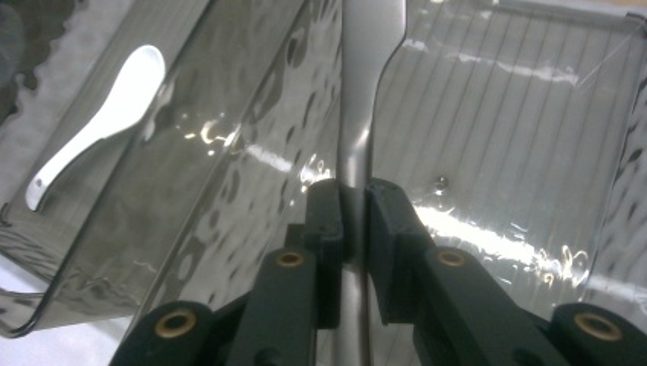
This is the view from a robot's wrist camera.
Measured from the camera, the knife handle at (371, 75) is 8.5 centimetres away.
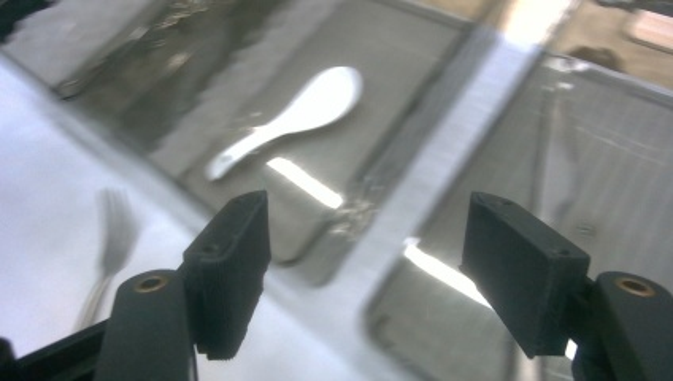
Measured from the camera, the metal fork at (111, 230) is 26.8 centimetres away.
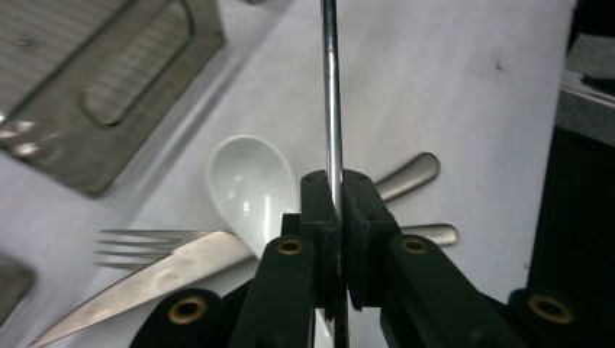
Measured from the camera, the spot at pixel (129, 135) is 18.6 centimetres away.
